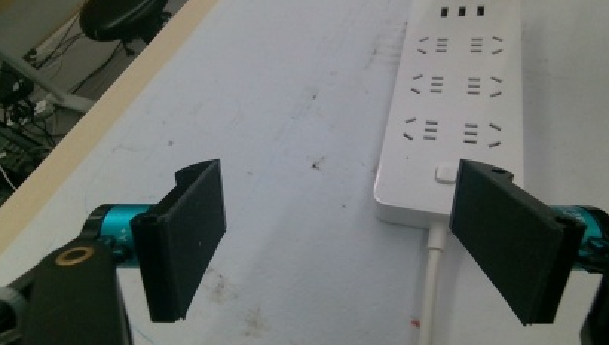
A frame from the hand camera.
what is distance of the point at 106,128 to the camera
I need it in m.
I'd estimate 0.373 metres.
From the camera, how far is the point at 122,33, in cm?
Roughly 104.6 centimetres from the viewpoint.
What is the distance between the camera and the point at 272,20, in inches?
Close to 15.0 inches.
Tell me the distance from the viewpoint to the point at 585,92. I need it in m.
Looks like 0.237 metres.
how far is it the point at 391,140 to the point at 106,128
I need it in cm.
About 32.6 centimetres, straight-line.
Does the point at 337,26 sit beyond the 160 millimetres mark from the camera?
Yes.
